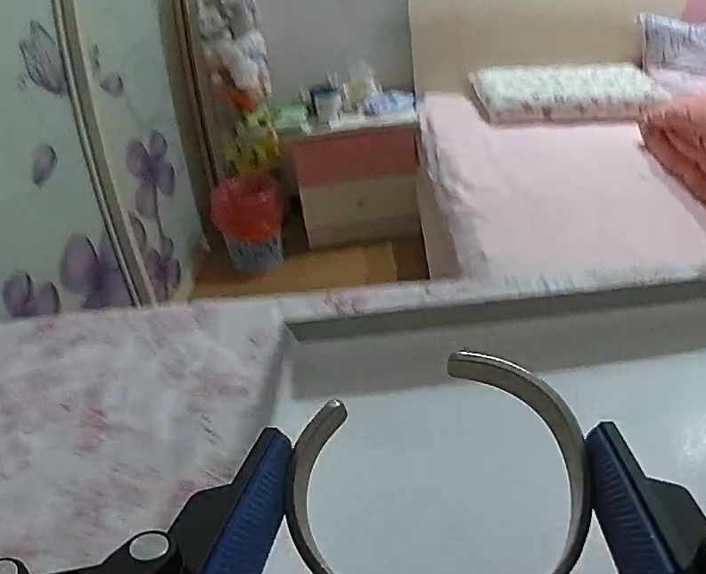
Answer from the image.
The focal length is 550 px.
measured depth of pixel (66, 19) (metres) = 1.180
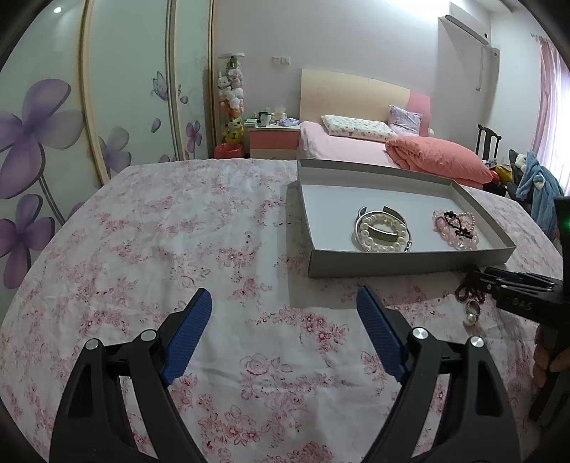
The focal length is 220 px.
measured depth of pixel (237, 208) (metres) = 0.281
